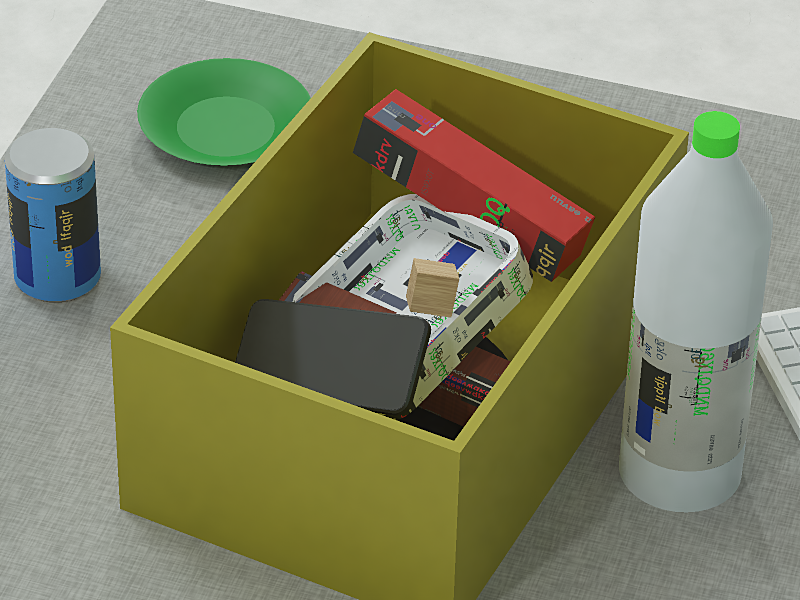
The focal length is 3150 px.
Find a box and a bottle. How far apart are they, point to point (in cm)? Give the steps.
Box: pixel (472, 181), depth ≈ 223.7 cm
Bottle: pixel (695, 326), depth ≈ 211.0 cm
Offset across the image ≈ 17.8 cm
Depth offset = 223.7 − 211.0 = 12.7 cm
Total distance = √(offset across the image² + depth offset²) = √(17.8² + 12.7²) = 21.9 cm
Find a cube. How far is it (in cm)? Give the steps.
Position in the image: (432, 287)
Edge pixels: (428, 313), (436, 261)
Span in the image = √((436 − 428)² + (313 − 261)²) = 53 px
Physical span ≈ 3.8 cm
Distance from the camera = focal length × physical span ÷ span in the image = 3150 × 3.8 ÷ 53 = 225.8 cm
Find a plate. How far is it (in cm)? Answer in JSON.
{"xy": [220, 110], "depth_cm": 255.9}
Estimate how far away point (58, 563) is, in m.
2.174
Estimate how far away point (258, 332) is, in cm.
221.0
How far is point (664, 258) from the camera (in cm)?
208.6
